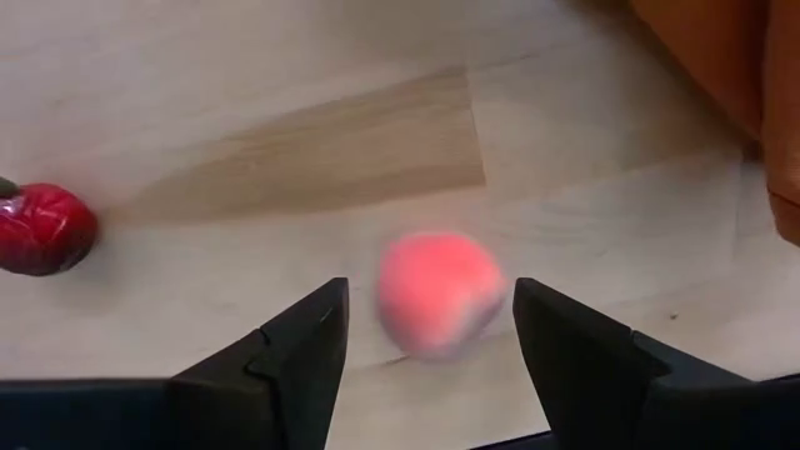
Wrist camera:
Shifting the gripper to the camera's right: is that moving closer to the red fruit seen at column 48, row 223?
A) no
B) yes
-> A)
To wedge a folded napkin into the gap between the fuzzy pink fruit seen at column 440, row 279 and the red fruit seen at column 48, row 223, which side of the fuzzy pink fruit seen at column 440, row 279 should it go against, from the camera's view: left or right?
A) right
B) left
-> B)
